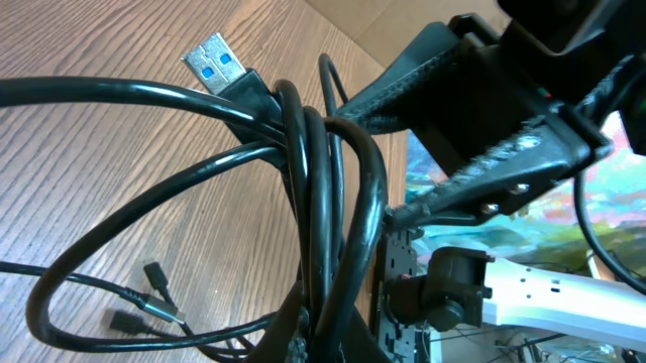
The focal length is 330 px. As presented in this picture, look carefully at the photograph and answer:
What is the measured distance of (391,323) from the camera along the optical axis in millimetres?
453

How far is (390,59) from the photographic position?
775 mm

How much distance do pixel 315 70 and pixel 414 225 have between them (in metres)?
0.545

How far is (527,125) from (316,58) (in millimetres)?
553

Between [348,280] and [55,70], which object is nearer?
[348,280]

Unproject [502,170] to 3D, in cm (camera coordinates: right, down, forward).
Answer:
(7.2, -0.4, 13.2)

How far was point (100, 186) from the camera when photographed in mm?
337

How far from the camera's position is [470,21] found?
174 mm

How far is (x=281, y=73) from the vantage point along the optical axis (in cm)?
56.9

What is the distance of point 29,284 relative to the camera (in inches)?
10.90

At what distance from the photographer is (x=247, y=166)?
45.5cm

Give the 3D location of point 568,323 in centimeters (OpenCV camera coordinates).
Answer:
(24.6, 14.2, 32.6)

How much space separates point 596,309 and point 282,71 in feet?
1.736

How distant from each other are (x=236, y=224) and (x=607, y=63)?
0.373 m

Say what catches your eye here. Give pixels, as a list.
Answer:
- blue USB-A plug (216, 58)
- cords (323, 202)

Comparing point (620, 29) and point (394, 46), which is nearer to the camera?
point (620, 29)

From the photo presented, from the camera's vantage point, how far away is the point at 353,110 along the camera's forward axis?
0.495ft
